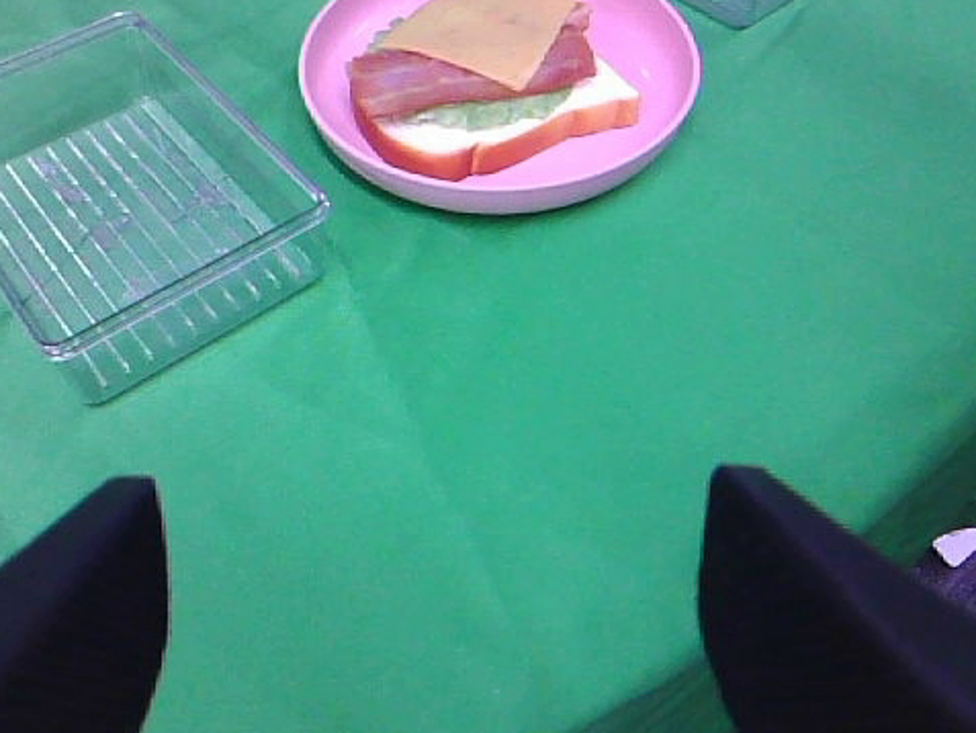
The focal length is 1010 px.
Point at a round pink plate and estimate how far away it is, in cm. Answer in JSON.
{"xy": [641, 33], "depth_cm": 56.7}
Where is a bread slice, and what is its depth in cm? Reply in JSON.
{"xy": [600, 105], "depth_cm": 52.0}
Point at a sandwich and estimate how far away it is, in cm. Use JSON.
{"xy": [481, 80], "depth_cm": 51.7}
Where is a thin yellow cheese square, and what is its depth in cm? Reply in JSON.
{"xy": [496, 33], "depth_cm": 54.2}
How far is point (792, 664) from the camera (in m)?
0.096
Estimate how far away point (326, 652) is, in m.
0.361
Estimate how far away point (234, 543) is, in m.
0.388
